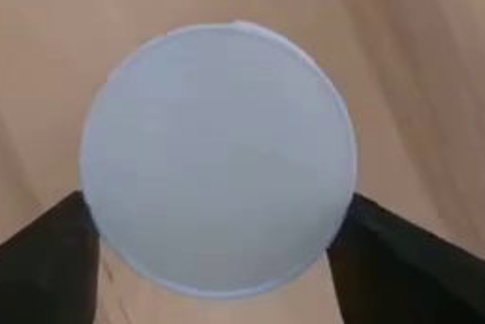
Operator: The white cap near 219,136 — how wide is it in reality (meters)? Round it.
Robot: ~0.04 meters
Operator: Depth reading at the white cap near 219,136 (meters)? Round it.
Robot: ~0.10 meters
